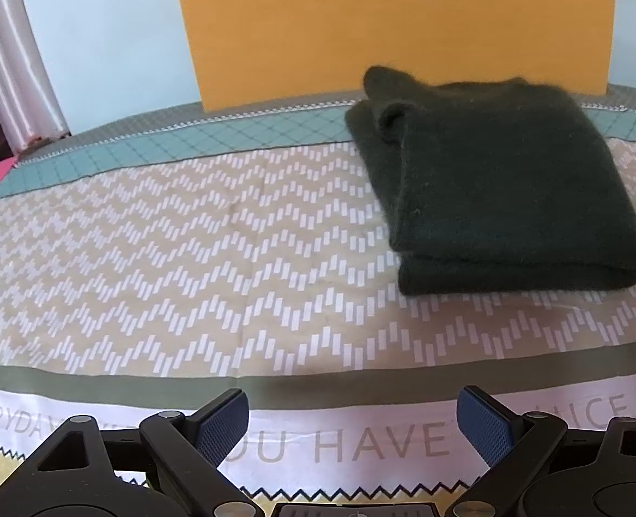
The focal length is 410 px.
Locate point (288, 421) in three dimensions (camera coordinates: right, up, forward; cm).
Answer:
(-1.7, -8.7, 20.6)

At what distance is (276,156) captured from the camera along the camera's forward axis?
409mm

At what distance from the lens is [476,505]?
0.058 m

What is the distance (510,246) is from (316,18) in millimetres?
402

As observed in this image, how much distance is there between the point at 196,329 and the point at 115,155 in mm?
341

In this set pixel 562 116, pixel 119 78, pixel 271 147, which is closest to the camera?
pixel 562 116

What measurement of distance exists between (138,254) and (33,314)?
0.387 feet

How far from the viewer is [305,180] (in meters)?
0.369

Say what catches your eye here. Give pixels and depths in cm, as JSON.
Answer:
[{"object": "dark green knitted garment", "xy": [497, 181], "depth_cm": 23.4}, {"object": "orange board", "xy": [393, 7], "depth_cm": 44.2}, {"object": "patterned bedspread", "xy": [175, 263], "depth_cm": 31.7}]

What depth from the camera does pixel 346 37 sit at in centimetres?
47.3

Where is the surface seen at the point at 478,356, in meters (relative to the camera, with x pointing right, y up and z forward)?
(0.092, -0.056, 0.217)

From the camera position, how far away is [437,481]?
0.559ft

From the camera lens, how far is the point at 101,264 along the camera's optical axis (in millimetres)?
334

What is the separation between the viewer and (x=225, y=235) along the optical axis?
33.3cm

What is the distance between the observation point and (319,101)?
0.490 meters

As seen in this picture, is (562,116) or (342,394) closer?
(342,394)

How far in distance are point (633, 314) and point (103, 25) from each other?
2.321ft

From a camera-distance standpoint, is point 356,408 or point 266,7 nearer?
point 356,408
